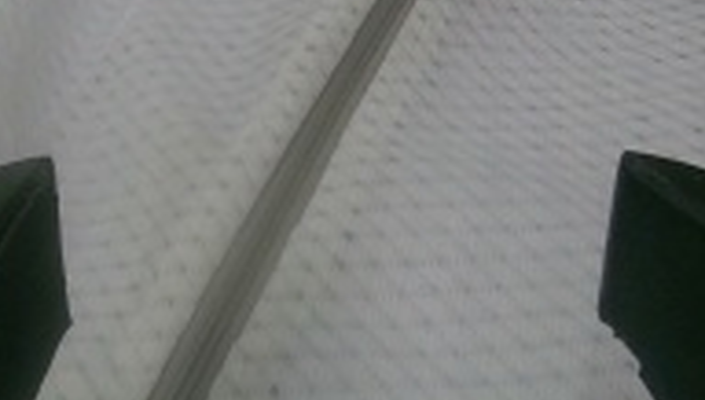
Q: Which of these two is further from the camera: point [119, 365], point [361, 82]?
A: Point [361, 82].
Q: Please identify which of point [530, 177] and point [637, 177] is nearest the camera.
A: Point [637, 177].
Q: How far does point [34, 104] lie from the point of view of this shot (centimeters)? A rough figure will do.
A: About 19 centimetres.
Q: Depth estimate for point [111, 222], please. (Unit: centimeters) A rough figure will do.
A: About 17 centimetres.
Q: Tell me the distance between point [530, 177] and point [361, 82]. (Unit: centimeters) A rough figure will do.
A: About 5 centimetres.
